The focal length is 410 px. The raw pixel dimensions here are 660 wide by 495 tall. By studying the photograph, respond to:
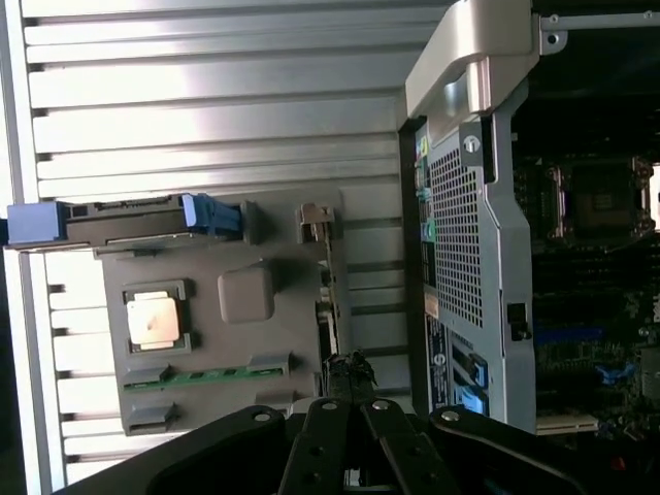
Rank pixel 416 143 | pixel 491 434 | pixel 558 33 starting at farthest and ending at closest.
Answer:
pixel 416 143 > pixel 558 33 > pixel 491 434

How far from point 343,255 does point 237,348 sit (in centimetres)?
12.9

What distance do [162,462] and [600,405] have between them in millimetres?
413

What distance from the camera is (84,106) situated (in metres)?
0.37

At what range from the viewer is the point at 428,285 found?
34.2 cm

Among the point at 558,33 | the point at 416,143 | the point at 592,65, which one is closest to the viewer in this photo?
the point at 558,33

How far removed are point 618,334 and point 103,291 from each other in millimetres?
472

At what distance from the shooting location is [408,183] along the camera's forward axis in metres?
0.35

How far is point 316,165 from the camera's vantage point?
1.220 ft

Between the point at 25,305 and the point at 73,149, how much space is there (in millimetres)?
151

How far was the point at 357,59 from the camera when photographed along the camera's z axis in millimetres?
368

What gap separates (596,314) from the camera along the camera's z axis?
364 mm

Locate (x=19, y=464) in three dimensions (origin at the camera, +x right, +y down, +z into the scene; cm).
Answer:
(-29.0, 19.9, 37.6)

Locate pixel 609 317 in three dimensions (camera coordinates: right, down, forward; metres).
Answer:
(0.255, 0.059, 0.364)

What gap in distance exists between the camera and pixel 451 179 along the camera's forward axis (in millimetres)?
274

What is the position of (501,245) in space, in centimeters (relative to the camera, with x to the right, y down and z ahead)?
(8.8, -0.3, 20.7)

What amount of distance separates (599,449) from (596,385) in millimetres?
56

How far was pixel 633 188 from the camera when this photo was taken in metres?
0.36

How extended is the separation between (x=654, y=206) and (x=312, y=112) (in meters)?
0.31

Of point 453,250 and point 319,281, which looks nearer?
point 453,250

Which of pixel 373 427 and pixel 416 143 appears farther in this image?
pixel 416 143

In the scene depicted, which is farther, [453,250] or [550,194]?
[550,194]

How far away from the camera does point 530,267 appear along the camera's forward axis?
20.7 centimetres
